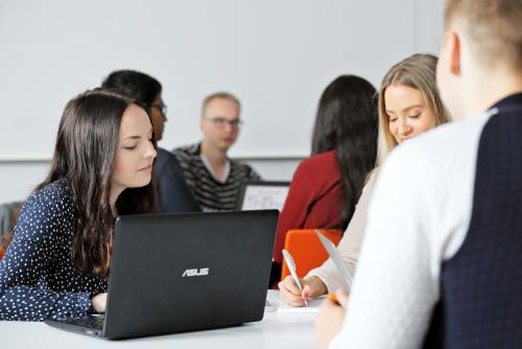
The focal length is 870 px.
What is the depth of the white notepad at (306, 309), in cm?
226.2
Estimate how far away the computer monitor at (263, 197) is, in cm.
424.6
